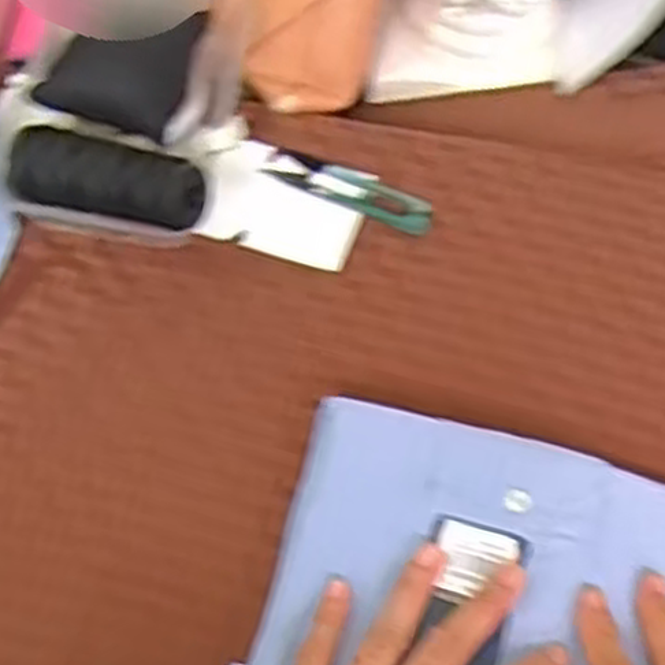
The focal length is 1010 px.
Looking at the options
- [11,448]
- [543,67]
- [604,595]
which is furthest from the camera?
[543,67]

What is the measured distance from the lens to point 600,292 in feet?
1.881

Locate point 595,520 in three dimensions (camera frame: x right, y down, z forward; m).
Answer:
(0.123, 0.089, 0.467)

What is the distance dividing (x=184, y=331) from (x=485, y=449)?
17.8 cm

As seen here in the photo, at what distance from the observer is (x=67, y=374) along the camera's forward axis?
21.06 inches

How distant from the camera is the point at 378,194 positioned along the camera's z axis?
0.604 meters

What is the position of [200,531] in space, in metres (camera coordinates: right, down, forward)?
(-0.066, 0.099, 0.491)

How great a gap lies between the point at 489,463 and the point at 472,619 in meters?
0.079

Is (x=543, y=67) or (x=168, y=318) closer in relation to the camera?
(x=168, y=318)

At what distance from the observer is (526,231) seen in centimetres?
59.3

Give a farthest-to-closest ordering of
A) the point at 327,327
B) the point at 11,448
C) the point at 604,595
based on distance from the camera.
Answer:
the point at 327,327, the point at 11,448, the point at 604,595

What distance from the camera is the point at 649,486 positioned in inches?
18.97

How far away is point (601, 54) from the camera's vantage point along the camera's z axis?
633 mm

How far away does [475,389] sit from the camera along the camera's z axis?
0.542 m

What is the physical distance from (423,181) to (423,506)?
0.222m

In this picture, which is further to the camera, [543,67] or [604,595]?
[543,67]

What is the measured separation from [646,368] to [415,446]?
14.8 cm

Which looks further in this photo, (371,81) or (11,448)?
(371,81)

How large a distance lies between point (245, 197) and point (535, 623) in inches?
11.70

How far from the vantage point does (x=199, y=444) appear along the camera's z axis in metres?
0.515

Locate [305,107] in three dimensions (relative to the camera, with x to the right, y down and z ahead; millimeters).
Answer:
(-17, -133, 637)

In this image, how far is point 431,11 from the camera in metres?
0.668

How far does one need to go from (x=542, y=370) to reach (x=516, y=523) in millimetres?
111
